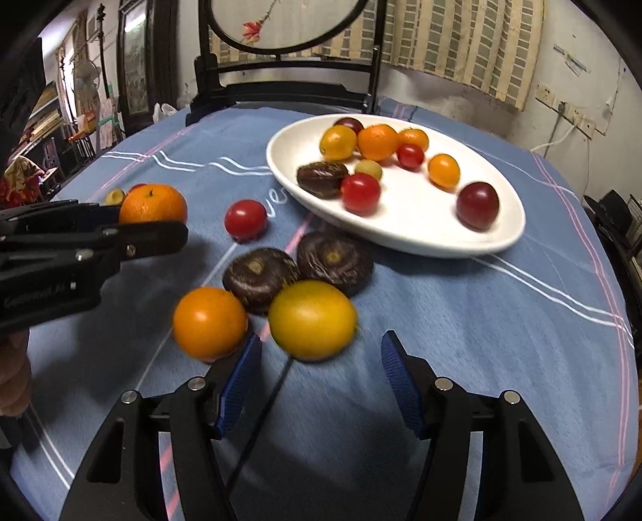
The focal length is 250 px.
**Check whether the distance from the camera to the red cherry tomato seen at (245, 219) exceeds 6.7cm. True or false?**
true

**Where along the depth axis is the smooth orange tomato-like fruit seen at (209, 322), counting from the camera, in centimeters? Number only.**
9.5

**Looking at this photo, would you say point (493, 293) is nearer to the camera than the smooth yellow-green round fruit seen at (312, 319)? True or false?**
false

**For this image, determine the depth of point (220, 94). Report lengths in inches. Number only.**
14.9

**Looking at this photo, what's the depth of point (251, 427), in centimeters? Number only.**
9.7

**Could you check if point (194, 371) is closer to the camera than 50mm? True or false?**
false

